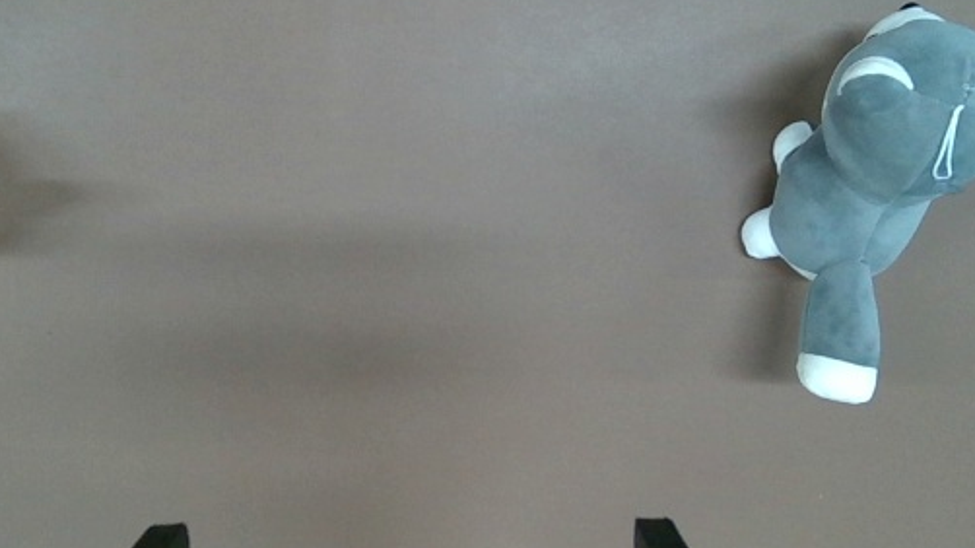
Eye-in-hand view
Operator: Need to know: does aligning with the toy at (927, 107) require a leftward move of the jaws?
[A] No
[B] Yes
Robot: [A]
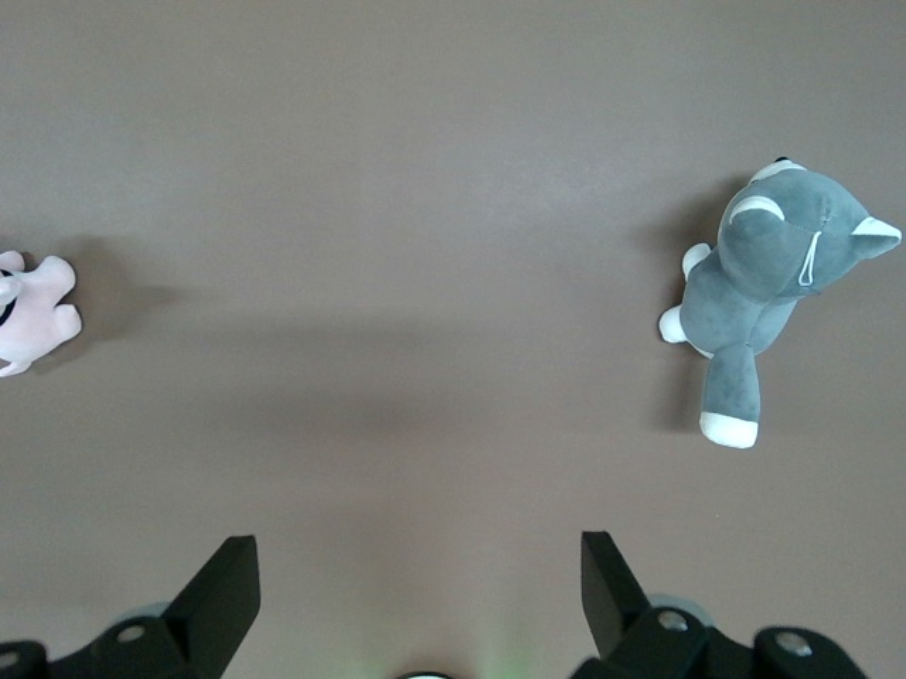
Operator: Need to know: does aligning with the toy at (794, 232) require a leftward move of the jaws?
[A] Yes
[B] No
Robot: [B]
